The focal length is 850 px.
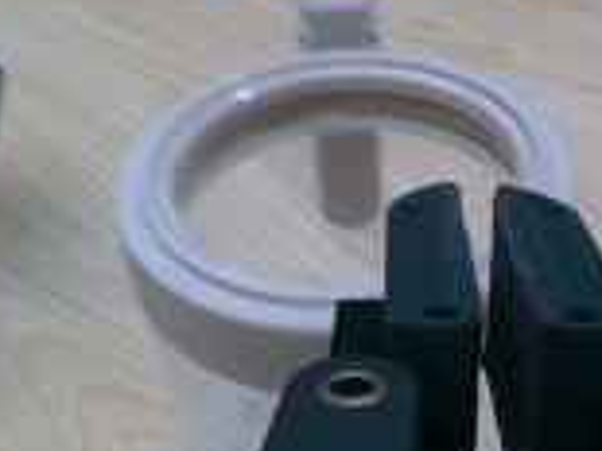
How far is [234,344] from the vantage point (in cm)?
12.8

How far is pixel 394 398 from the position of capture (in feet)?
0.222

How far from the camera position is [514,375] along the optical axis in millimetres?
82

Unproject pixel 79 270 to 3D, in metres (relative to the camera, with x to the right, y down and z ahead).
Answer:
(-0.067, 0.014, 0.273)

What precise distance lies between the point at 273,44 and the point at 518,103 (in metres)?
0.233

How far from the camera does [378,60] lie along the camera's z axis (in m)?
0.172

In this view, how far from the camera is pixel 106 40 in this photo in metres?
0.391

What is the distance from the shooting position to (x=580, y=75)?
33.6 centimetres

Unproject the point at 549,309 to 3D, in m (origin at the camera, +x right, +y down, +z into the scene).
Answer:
(0.023, 0.008, 0.075)

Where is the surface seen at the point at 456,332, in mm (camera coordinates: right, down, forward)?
(14, 10, 76)

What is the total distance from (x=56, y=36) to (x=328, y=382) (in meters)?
0.360

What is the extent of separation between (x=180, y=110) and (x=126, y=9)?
0.271m

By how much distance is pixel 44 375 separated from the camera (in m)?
0.241

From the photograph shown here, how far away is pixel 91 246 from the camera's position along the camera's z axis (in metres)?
0.281

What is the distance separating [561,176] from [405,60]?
0.159ft

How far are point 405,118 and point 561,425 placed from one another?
10.8 cm

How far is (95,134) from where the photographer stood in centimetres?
33.2
